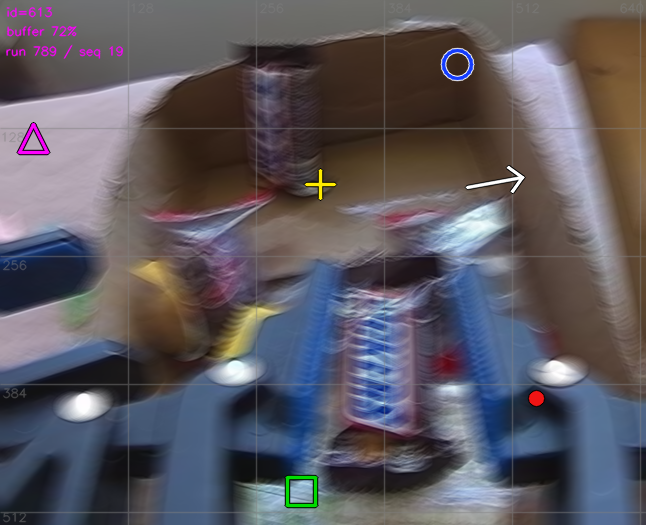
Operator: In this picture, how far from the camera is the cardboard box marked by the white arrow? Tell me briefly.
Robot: It's roughly 19.0 centimeters from the lens.
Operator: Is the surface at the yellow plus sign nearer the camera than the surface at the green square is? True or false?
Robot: False
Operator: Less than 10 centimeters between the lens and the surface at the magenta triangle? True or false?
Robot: False
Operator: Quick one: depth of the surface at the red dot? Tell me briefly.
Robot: About 7.8 centimeters.
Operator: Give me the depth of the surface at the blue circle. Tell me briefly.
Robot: Approximately 22.5 centimeters.
